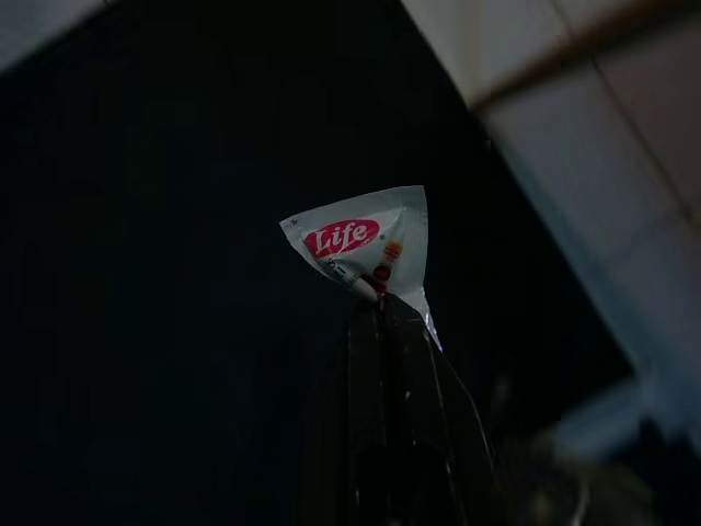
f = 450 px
Prompt: Which is nearer to the camera, would you say: the point at [386, 231] or the point at [422, 357]?
Response: The point at [422, 357].

Prompt: I want to know how far the point at [431, 47] is from the camera. Roughly is fine.
Response: 602 millimeters.

Prompt: What depth would a depth sensor at the camera report for the point at [432, 441]? Roughly is fine.
Response: 70 millimeters.

Prompt: I'd like the distance from the camera to the point at [357, 213]. Roughly is fine.
Response: 117 millimeters.

Prompt: At what distance from the camera does the point at [486, 468] appear? Roughly is fine.
Response: 68 millimeters.

Prompt: Find the depth of the point at [441, 432]. Roughly is fine.
Response: 71 millimeters.

Prompt: Could you work out the distance between the point at [386, 231] and the point at [486, 468]? Roughly is fine.
Response: 65 millimeters.

